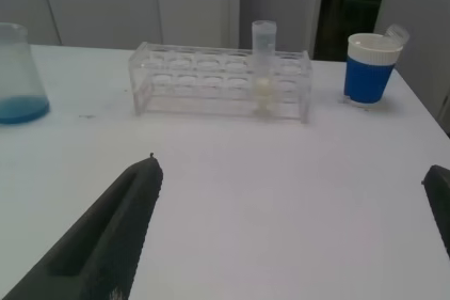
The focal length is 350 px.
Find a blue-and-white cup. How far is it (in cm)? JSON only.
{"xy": [374, 49], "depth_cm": 47.3}
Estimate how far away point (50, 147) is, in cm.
40.8
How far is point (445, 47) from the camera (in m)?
1.474
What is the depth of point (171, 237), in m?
0.316
